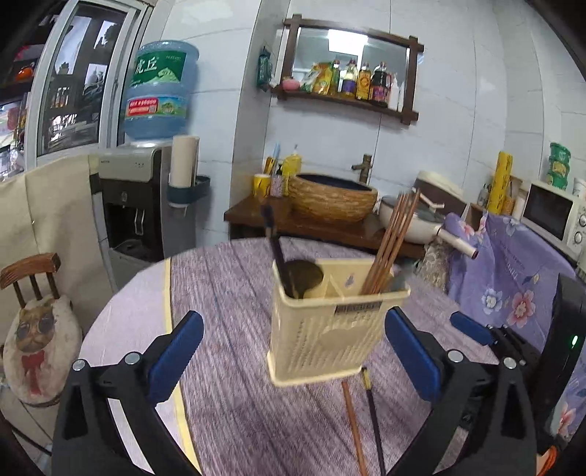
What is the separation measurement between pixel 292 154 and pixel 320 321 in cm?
103.8

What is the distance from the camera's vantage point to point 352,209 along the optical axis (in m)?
0.795

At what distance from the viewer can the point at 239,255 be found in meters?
0.534

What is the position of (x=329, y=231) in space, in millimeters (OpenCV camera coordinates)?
(124, -51, 779)

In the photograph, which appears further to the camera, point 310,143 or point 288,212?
point 310,143

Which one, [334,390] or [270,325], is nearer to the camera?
[334,390]

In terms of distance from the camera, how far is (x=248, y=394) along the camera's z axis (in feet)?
0.755

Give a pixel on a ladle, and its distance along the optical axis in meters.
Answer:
(302, 278), 0.218 meters

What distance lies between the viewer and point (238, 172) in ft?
2.908

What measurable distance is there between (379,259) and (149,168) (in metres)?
0.662

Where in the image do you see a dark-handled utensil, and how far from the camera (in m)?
[275,241], 0.169 m

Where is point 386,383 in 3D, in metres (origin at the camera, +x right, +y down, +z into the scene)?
(0.134, 0.199, 0.261)

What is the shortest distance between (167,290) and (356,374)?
35.3cm

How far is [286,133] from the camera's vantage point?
3.549 ft

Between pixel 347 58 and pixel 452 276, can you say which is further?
pixel 347 58

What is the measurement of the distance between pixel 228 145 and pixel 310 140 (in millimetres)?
486

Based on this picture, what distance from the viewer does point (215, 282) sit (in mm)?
424

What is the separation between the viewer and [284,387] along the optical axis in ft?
0.814

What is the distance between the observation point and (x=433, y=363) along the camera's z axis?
6.2 cm
